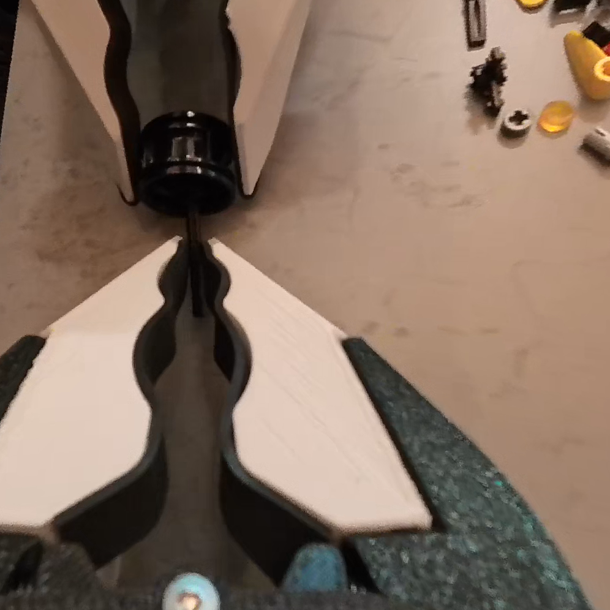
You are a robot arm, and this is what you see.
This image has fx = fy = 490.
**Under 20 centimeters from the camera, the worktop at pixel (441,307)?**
yes

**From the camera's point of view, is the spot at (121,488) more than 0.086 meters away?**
no

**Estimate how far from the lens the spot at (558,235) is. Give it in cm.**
14.7

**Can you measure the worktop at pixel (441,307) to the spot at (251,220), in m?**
0.062

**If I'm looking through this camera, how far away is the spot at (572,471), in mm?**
133

